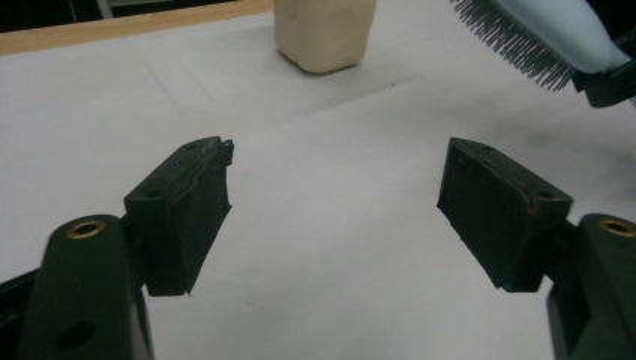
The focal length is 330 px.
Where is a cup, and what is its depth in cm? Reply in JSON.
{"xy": [326, 33], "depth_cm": 29.7}
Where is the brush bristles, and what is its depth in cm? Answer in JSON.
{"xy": [516, 45], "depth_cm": 22.6}
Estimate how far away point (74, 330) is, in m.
0.049
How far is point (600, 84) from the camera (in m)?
0.215
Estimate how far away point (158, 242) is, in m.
0.074
